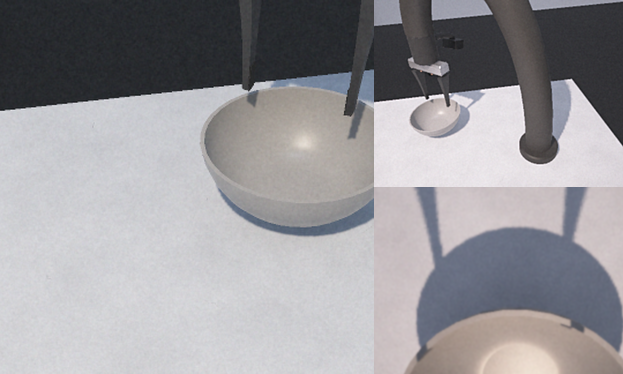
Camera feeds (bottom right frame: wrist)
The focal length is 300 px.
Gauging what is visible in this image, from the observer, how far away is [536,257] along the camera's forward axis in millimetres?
184

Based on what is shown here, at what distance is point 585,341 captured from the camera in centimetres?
16.9

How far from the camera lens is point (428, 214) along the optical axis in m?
0.184

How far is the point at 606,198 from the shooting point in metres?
0.172

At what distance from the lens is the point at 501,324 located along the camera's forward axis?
0.601ft

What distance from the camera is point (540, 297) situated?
0.624 ft
